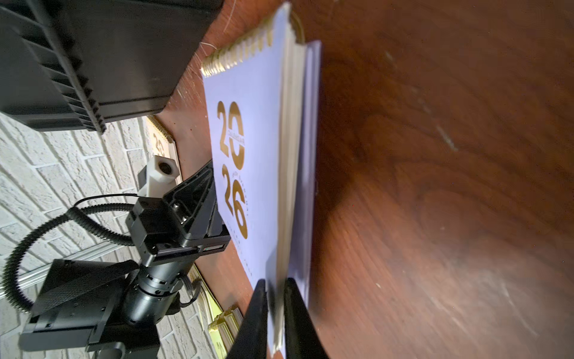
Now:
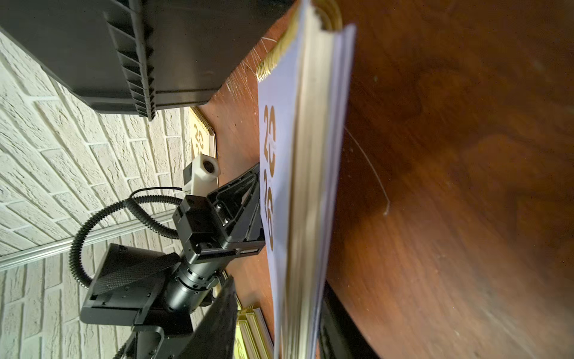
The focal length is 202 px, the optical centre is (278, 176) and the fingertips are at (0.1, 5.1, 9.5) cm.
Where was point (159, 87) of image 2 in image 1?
[102, 98]
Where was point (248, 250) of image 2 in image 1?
[212, 247]
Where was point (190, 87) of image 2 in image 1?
[139, 96]
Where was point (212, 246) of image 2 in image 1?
[170, 246]
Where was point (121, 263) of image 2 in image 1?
[66, 277]
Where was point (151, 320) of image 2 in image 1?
[109, 336]
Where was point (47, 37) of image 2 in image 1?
out of view
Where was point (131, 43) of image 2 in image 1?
[52, 56]
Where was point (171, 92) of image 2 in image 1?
[119, 103]
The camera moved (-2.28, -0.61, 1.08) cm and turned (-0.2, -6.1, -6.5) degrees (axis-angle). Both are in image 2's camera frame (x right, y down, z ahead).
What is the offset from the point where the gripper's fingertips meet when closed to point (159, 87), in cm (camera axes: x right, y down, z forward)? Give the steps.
In image 1: (102, 98)
Lens distortion: small, but non-square pixels can throw off triangulation
Depth: about 22.5 cm
Right of the camera: about -13.3 cm
Down from the camera: about -9.3 cm
Offset = (right, down, depth) - fingertips = (-13.3, -9.3, 22.5) - (0.1, 5.1, 9.5) = (-13.4, -14.4, 13.0) cm
Between the fingers? no
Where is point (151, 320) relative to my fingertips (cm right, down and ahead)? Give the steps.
In image 1: (109, 336)
Lens distortion: small, but non-square pixels can throw off triangulation
Depth: about 22.5 cm
Right of the camera: about -14.2 cm
Down from the camera: about 15.0 cm
Offset = (right, down, depth) - fingertips = (-14.2, 15.0, 22.5) - (0.1, 5.1, 9.5) = (-14.3, 9.9, 13.0) cm
Between the fingers? no
